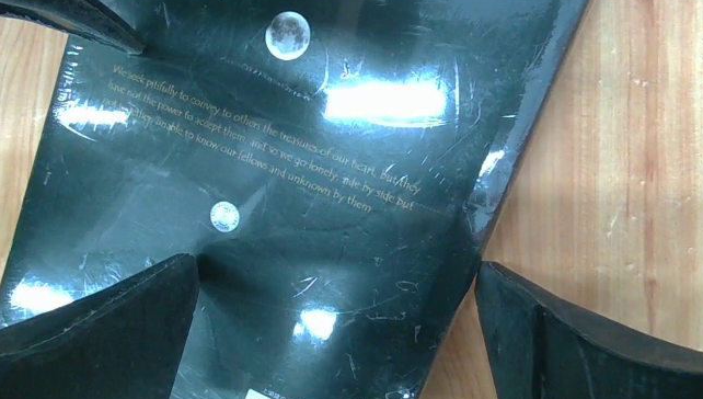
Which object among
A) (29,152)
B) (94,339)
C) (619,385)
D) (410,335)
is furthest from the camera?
(29,152)

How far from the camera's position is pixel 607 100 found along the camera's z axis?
153 millimetres

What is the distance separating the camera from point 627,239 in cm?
15.1

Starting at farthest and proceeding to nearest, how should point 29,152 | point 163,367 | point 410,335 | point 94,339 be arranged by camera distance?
point 29,152
point 410,335
point 163,367
point 94,339

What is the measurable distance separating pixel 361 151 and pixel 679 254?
107 mm

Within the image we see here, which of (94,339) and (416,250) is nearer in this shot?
(94,339)

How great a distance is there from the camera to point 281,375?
0.15 m

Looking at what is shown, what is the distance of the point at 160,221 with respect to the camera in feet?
0.50

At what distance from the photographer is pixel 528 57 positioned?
13.6cm

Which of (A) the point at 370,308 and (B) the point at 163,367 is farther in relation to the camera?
(A) the point at 370,308

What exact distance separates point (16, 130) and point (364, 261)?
15.3 centimetres

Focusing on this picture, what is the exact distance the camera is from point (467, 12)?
137 millimetres

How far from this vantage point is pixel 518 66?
5.38 inches

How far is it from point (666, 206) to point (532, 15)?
0.07 m

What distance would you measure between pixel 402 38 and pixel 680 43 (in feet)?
0.30

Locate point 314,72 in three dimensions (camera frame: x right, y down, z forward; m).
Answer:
(-0.011, -0.038, 0.143)

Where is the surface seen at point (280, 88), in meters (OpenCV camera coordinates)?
(-0.022, -0.034, 0.144)

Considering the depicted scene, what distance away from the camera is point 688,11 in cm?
14.9

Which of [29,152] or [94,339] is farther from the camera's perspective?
[29,152]

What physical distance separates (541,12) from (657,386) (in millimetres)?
111

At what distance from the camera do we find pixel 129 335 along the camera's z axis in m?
0.10

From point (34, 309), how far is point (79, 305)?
8.4cm

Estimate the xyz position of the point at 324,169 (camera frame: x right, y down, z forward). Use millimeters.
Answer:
(-8, -9, 144)
